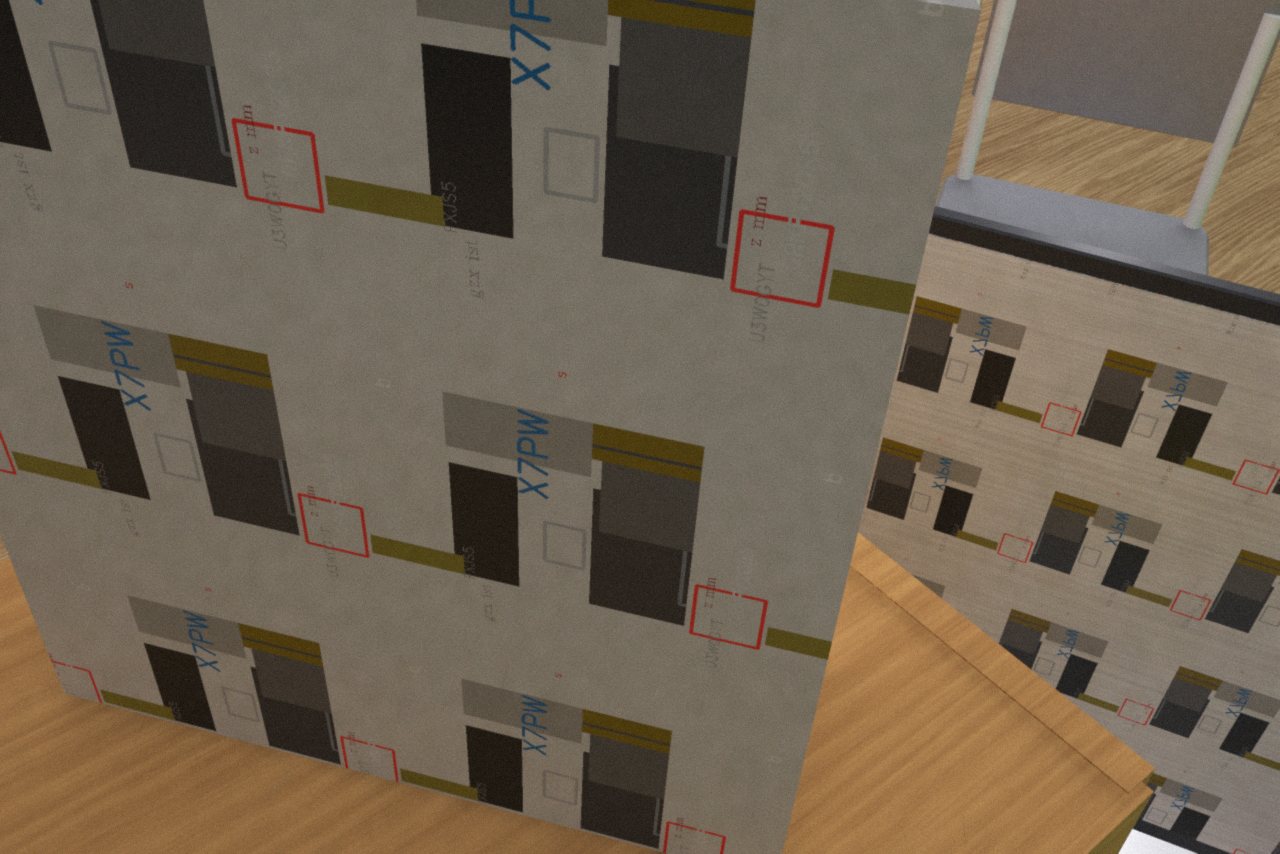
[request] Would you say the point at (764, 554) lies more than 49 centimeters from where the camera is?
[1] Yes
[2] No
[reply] 2
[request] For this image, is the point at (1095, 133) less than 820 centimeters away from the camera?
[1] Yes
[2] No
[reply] 1
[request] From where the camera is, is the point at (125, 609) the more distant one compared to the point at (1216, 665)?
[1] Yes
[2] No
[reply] 2
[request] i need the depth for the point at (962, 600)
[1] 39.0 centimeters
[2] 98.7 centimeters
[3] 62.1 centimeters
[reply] 3
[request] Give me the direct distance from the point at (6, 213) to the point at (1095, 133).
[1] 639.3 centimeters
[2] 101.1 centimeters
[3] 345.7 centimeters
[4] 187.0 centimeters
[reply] 3
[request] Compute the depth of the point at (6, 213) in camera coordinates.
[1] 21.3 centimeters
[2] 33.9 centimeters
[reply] 1
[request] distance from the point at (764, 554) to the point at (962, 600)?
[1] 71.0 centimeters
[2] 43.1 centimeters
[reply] 2
